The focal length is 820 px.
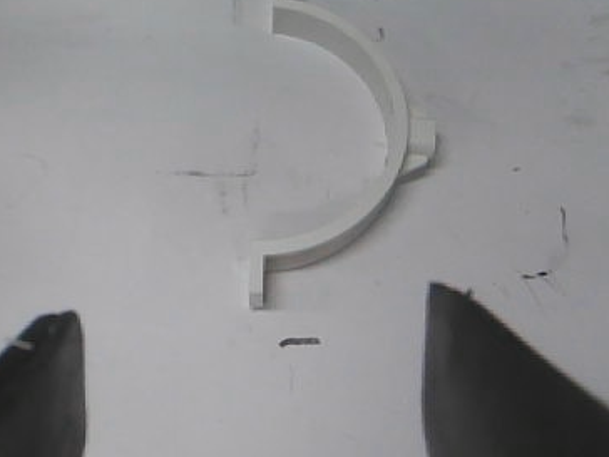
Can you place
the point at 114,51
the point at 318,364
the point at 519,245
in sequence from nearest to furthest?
the point at 318,364 < the point at 519,245 < the point at 114,51

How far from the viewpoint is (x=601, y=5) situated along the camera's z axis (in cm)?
39.2

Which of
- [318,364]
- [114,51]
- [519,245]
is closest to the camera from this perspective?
[318,364]

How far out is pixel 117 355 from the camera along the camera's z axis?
31.9cm

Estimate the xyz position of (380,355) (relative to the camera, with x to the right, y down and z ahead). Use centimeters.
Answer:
(2.9, 4.8, 32.6)

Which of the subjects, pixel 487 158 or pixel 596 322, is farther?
pixel 487 158

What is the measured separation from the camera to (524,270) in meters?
0.342

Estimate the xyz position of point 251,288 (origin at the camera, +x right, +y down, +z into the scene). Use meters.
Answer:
(-0.020, 0.023, 0.315)

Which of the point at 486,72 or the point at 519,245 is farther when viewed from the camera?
the point at 486,72

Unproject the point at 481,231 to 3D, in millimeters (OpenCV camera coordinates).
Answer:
(72, 1, 347)

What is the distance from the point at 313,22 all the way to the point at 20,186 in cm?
14.7

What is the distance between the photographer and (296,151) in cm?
35.7

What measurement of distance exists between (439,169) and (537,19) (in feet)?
0.310

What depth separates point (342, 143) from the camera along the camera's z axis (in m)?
0.360

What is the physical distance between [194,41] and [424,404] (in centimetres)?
28.2

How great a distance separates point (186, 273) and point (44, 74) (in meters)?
0.116

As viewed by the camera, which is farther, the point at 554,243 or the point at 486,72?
the point at 486,72

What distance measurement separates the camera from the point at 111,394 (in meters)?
0.314

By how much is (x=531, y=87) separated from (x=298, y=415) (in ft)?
0.583

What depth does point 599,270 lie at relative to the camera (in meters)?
0.343

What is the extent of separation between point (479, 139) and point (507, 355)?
0.902 feet

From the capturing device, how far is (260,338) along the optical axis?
0.325 meters

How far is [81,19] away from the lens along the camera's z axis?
0.374 metres
